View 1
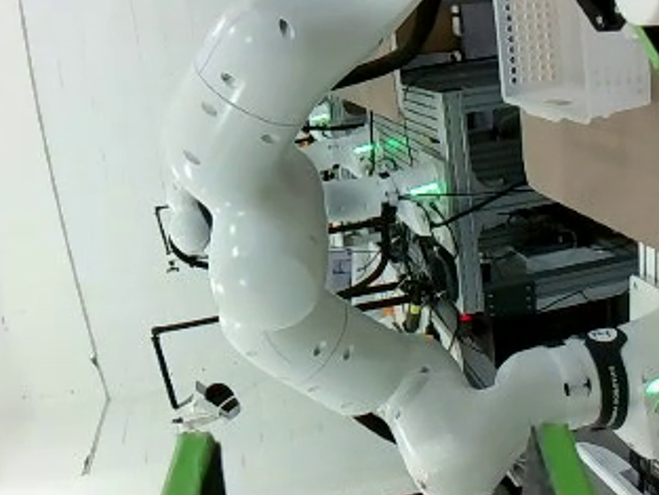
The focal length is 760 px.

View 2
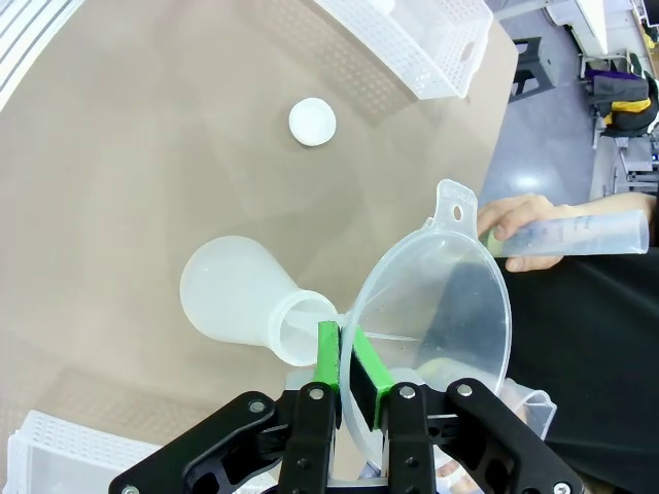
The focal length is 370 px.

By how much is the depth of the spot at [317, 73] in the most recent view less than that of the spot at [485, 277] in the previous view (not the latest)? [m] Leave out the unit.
1.77
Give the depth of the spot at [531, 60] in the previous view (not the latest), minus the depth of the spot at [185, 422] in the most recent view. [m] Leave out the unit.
0.48
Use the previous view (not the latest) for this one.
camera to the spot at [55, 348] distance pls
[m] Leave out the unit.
4.71
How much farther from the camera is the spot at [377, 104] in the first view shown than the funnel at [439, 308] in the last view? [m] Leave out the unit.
1.81
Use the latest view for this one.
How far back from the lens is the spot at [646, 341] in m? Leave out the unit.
0.32
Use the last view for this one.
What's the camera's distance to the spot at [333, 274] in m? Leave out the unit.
0.43
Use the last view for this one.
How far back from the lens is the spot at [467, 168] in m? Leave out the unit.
0.56
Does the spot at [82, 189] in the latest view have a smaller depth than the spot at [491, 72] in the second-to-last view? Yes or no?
yes
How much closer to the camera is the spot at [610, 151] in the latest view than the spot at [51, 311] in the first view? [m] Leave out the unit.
1.25
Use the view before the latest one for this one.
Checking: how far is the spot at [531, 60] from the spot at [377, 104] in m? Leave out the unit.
1.19
